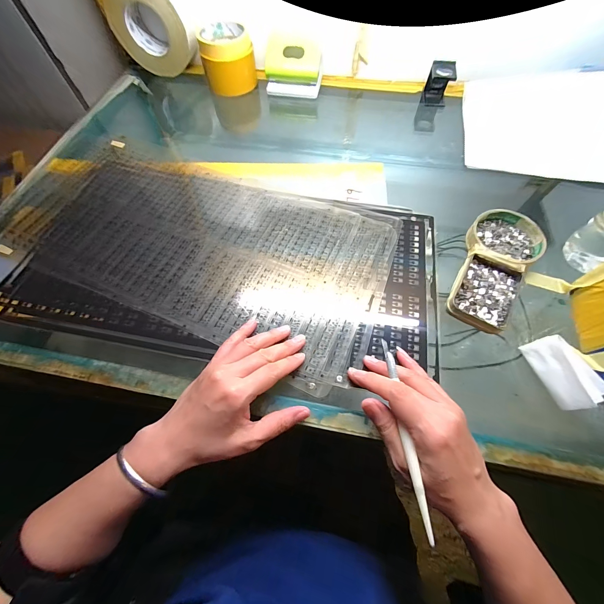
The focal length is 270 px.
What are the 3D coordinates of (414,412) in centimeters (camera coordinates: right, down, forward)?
(8.7, 8.6, 21.2)

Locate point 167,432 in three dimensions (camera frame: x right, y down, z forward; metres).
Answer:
(-0.116, 0.113, 0.237)

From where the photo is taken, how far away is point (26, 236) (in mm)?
378

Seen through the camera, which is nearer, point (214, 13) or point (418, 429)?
point (418, 429)

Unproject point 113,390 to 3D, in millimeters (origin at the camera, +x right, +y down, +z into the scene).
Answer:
(-475, 224, 688)

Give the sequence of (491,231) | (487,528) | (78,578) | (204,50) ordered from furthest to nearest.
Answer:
(204,50) > (491,231) > (78,578) > (487,528)

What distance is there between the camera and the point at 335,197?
0.402 metres

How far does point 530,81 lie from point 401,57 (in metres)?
0.234

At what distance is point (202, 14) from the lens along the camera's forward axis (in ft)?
1.624

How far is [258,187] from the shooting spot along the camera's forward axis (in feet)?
1.357

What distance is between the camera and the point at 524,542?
20.8 cm

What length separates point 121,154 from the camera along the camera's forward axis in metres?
0.451

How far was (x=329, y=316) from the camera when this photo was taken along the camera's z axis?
12.28 inches

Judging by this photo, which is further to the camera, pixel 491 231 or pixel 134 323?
pixel 491 231

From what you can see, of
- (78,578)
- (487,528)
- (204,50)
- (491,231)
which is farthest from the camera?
(204,50)

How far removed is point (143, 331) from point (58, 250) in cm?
18.1

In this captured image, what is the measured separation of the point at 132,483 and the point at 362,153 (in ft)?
2.519

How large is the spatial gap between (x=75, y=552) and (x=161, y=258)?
0.943 feet

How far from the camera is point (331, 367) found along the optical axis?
288 millimetres

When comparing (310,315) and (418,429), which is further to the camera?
(310,315)

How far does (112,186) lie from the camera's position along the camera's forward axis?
16.33 inches

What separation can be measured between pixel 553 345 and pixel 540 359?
1.9cm

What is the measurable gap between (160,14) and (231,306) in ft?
1.818
